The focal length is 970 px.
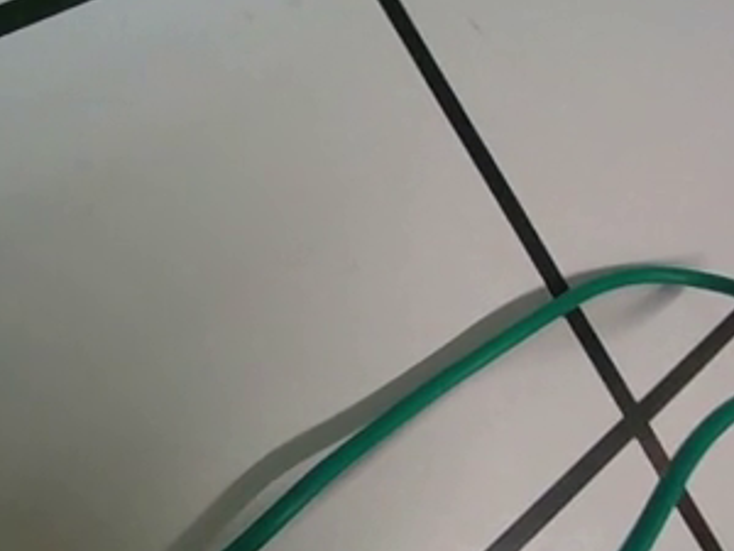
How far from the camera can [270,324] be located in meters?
0.13

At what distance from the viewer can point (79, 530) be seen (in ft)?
0.38

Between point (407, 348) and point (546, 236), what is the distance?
0.111ft

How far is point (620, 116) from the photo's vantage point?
0.572 feet

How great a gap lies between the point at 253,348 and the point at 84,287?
24 millimetres

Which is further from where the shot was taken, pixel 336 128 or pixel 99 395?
pixel 336 128

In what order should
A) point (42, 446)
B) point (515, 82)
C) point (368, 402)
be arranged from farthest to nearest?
point (515, 82)
point (368, 402)
point (42, 446)

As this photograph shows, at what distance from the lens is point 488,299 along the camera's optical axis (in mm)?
153

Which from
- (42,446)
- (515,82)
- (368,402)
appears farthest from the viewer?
(515,82)

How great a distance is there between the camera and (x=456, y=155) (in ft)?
0.51

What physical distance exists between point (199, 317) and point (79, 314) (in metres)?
0.02

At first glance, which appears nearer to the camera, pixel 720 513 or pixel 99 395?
pixel 99 395

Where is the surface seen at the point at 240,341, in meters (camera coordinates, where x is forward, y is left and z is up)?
(0.132, 0.017, -0.009)

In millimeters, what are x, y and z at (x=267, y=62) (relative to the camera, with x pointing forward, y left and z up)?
(142, 14, 31)

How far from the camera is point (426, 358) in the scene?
145mm

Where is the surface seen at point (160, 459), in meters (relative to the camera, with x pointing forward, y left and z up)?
(0.123, 0.026, -0.023)

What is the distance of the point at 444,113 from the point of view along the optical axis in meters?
0.16

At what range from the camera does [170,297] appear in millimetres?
128

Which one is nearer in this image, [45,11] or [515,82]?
[45,11]

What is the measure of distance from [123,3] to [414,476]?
78 millimetres

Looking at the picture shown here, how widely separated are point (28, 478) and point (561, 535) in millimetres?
81

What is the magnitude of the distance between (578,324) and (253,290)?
0.06 metres

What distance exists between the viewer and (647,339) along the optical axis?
6.56 inches
